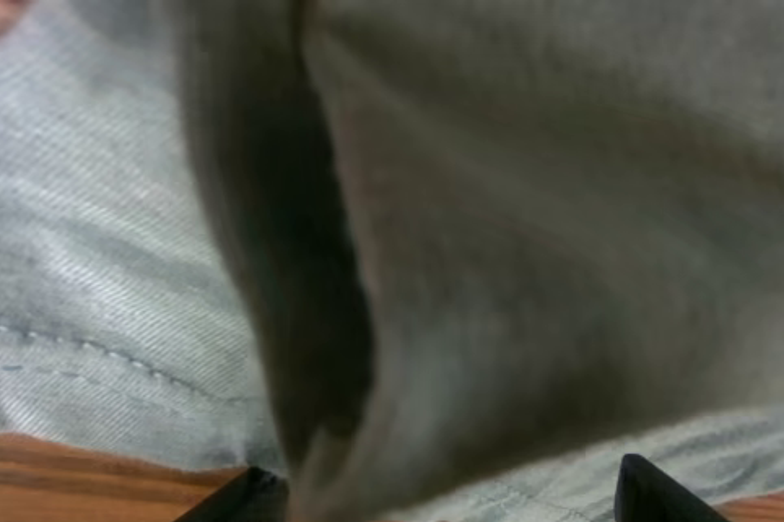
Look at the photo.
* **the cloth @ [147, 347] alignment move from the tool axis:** 4.4cm to the left, then 3.2cm up.
